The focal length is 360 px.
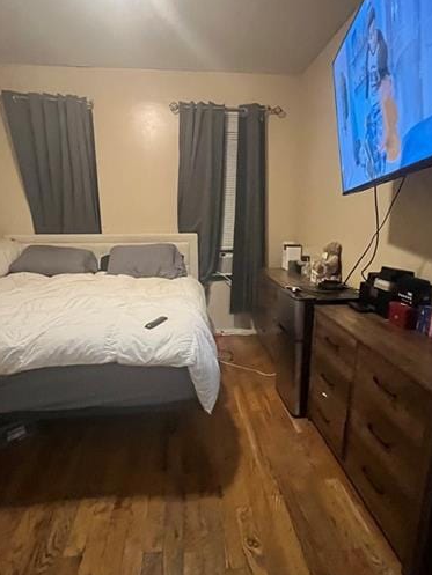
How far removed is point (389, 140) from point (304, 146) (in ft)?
6.39

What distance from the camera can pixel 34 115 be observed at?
3110 mm

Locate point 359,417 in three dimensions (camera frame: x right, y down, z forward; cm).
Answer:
(60, 55, 149)

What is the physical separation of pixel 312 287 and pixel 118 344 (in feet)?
4.28

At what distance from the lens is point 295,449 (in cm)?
186

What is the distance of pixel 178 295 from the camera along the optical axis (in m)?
2.24

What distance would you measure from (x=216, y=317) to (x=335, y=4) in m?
2.53

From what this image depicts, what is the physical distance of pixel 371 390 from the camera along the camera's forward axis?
1.40m

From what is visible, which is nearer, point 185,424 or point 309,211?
point 185,424

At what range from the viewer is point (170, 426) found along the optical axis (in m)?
2.05

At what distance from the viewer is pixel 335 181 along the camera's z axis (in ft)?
8.89

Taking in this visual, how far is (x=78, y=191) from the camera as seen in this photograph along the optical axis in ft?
10.7

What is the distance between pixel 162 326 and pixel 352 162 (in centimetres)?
132

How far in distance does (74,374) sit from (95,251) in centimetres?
195

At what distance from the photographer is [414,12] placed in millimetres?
1202

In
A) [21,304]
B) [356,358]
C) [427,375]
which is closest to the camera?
[427,375]

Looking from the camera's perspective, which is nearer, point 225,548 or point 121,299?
point 225,548

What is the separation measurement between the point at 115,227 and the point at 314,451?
259 cm

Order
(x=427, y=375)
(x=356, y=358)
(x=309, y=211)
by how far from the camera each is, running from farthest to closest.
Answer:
(x=309, y=211) → (x=356, y=358) → (x=427, y=375)

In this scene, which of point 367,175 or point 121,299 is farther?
point 121,299

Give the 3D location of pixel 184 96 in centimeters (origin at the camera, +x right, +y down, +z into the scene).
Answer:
(-28, -168, 331)

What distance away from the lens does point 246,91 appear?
131 inches

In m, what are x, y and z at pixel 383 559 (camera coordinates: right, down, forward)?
(0.61, 0.99, 1.26)
